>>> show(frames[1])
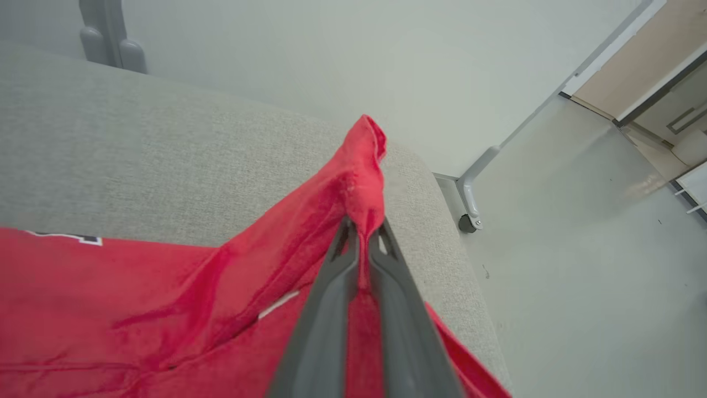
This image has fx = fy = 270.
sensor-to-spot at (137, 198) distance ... 20.3 cm.
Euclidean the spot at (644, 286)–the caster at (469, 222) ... 101.9 cm.
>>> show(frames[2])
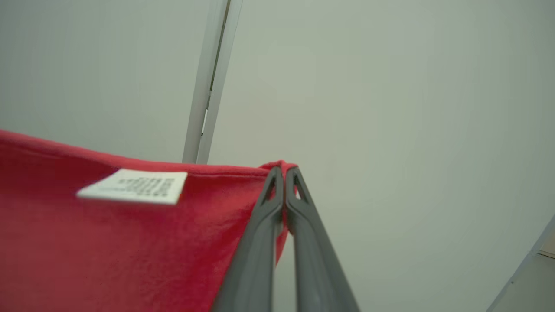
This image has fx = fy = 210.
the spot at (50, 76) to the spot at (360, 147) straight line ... 96.5 cm.
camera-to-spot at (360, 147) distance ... 58.2 cm.
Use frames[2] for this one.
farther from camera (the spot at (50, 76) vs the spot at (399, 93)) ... The spot at (50, 76).
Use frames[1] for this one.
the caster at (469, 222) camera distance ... 90.7 cm.
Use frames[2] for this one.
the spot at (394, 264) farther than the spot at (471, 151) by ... 9.6 cm.
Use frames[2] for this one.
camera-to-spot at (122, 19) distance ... 58.0 cm.
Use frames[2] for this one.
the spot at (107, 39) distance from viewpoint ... 59.5 cm.
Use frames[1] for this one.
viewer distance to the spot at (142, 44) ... 51.8 cm.
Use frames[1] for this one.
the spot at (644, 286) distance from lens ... 116.6 cm.
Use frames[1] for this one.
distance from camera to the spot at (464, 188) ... 93.6 cm.
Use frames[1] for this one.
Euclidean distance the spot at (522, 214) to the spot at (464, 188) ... 38.3 cm.
